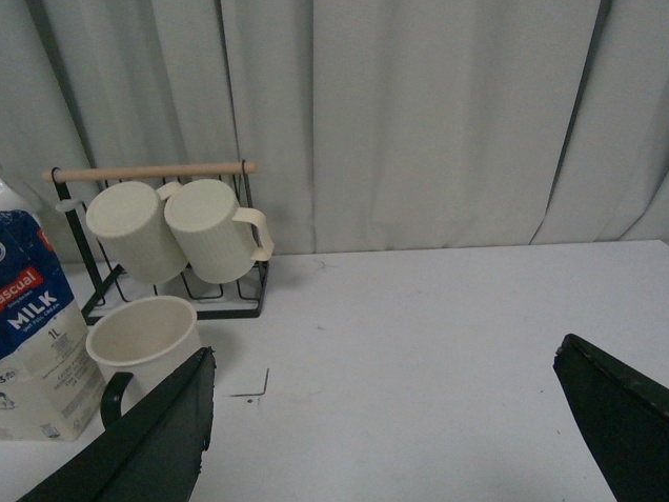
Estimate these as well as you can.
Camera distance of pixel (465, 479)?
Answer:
0.337 metres
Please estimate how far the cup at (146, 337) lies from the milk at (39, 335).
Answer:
0.105 metres
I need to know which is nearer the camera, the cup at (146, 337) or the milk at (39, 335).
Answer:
The milk
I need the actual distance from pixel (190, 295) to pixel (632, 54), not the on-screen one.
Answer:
0.601 metres
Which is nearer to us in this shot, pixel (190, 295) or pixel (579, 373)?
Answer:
Pixel (579, 373)
